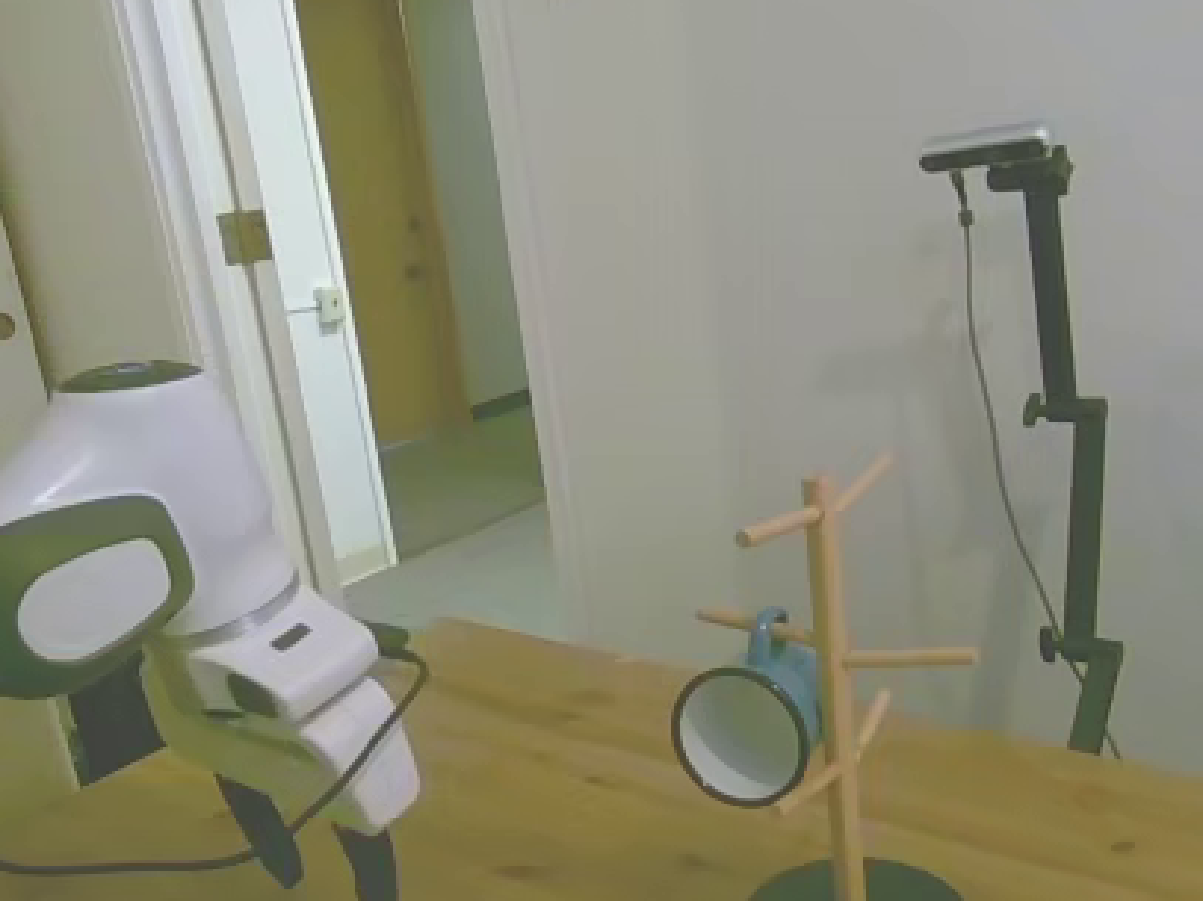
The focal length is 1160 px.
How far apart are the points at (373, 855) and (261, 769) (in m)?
0.081
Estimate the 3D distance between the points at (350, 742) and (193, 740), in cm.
15.8
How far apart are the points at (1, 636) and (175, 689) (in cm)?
12.6
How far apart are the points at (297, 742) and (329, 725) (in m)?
0.044
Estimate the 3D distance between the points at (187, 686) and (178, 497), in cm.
11.0
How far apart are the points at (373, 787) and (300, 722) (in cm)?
5.2
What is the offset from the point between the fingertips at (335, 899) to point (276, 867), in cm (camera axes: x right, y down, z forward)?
-4.0, -1.7, 1.1
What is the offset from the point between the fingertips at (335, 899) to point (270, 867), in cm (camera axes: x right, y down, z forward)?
-4.4, -1.6, 1.2
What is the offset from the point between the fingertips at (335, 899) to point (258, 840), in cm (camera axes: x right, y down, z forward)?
-4.9, -3.5, 0.4
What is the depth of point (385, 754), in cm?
60.9
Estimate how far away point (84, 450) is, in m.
0.542
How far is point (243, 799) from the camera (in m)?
0.709
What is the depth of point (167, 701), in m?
0.697
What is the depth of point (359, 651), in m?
0.606
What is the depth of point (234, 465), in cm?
58.8
